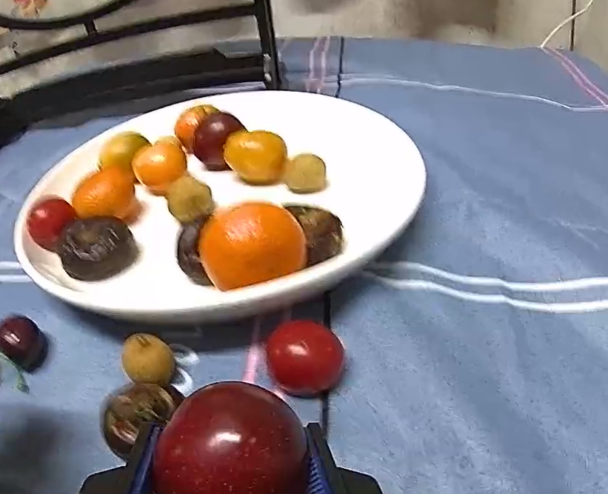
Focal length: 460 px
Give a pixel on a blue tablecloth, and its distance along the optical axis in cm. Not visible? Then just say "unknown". (563, 409), 16.6 cm
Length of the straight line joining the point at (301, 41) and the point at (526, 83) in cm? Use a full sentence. Measured in 3D, the distance from the point at (301, 41) to the point at (526, 83) is 29.3 cm.
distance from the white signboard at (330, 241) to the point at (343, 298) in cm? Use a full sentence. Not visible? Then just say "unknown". unknown
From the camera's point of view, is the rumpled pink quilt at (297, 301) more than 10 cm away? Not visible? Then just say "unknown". unknown
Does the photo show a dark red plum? yes
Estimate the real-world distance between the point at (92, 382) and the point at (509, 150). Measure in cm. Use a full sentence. The actual distance between the point at (92, 382) and the point at (509, 150) is close to 33.9 cm.
